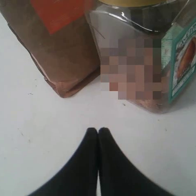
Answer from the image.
Question: Is the jar at column 148, row 61 less than 14 inches away from where the picture was taken? True or false?
Answer: True

Question: Is the table at column 6, row 123 less than 6 inches away from where the picture was taken? True or false?
Answer: False

Question: Is pixel column 1, row 103 less than 8 inches away from where the picture was taken? True or false?
Answer: False

Question: Is pixel column 170, row 186 less than 3.1 inches away from where the picture was taken? True or false?
Answer: False

Question: Is pixel column 97, row 105 less than 20 inches away from where the picture was taken? True or false?
Answer: True

Question: Is pixel column 3, row 74 less than 7 inches away from where the picture was taken? True or false?
Answer: False

Question: Quick one: depth of pixel column 148, row 51? Give it in inches. Digits only.
Answer: 6.6

Question: How far would I have to move to get from pixel column 3, row 74 to the jar at column 148, row 61 in a straight line? Give it in inches. Digits only.
Answer: 11.1

